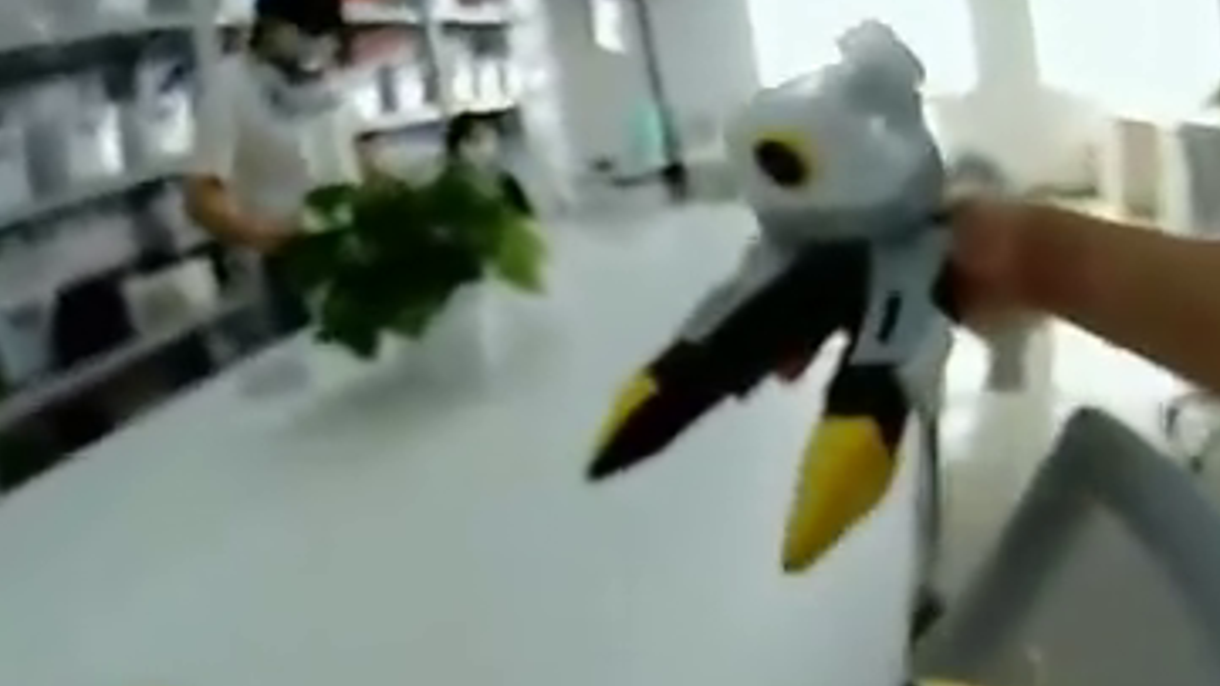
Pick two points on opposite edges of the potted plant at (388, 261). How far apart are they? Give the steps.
Physical span: about 35.6 cm
Edge pixels: (278, 261), (542, 261)
Span in the image = 542 - 278 = 264 px
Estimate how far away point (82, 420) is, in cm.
229.5
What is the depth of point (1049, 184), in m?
3.874
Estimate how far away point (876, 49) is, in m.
0.211
